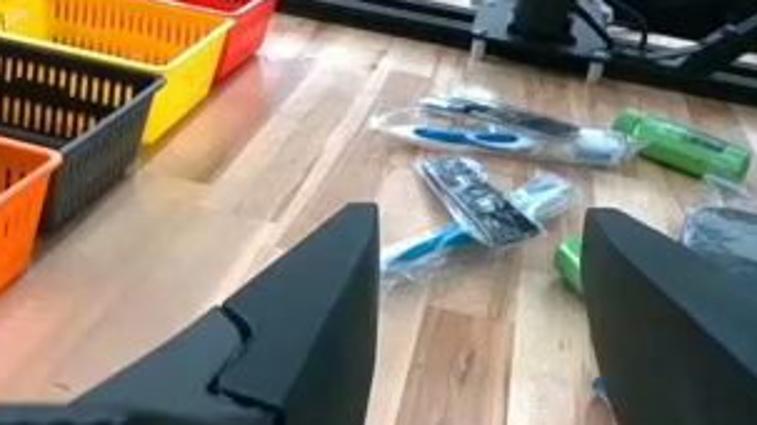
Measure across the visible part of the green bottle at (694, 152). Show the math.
Actual size ≈ 10.0 cm
Edges: (613, 123), (744, 171)
Size in pixels = √((744 − 613)² + (171 − 123)²) = 140 px
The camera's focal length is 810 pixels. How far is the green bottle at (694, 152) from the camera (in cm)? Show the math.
Depth = focal length × actual size ÷ size in pixels = 810 × 10.0 ÷ 140 = 57.9 cm
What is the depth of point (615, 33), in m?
0.804
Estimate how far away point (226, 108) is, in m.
0.562
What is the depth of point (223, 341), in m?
0.069
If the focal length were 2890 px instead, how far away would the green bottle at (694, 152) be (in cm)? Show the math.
Depth = focal length × actual size ÷ size in pixels = 2890 × 10.0 ÷ 140 = 206.4 cm
